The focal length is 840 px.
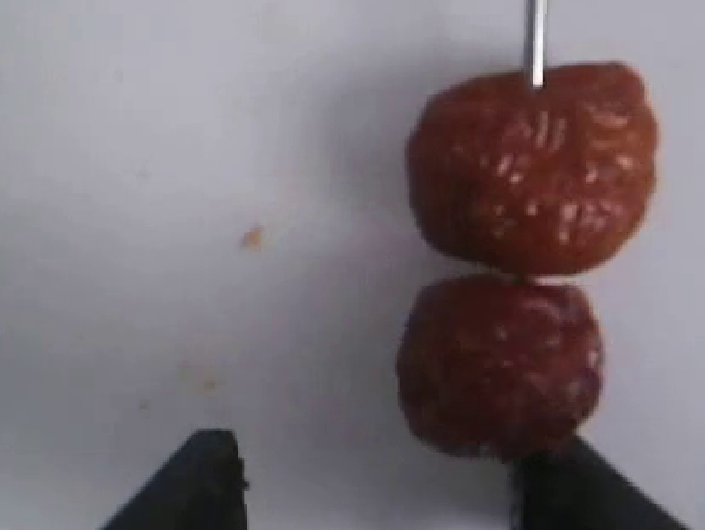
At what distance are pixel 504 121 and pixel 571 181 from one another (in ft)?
0.033

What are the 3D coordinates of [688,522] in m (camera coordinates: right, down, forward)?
(0.047, 0.036, 0.118)

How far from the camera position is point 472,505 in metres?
0.128

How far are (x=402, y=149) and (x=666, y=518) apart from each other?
5.9 cm

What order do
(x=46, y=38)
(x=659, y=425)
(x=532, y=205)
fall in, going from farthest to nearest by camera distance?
(x=46, y=38) > (x=659, y=425) > (x=532, y=205)

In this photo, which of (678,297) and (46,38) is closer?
(678,297)

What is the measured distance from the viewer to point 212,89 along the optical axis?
12.9 centimetres

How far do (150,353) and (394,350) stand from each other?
0.144 ft

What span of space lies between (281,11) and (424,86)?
0.079 ft

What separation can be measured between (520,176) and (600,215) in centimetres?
1.0

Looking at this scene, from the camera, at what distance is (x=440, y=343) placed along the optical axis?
0.335ft

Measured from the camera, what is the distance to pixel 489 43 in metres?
0.113

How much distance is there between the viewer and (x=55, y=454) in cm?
15.6

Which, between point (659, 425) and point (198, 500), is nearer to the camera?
point (198, 500)

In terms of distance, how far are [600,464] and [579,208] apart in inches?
1.22

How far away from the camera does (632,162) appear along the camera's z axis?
9.4 cm

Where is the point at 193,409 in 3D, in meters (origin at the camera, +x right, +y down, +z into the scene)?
(-0.027, 0.025, 0.143)

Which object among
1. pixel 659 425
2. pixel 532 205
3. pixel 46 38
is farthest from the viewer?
pixel 46 38

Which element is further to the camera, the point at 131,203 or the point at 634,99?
the point at 131,203

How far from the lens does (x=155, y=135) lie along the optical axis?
0.135 meters

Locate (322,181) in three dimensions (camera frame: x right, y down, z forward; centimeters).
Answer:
(-0.4, -1.3, 12.6)

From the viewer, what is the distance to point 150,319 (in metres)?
0.143

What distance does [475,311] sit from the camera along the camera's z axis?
101 millimetres
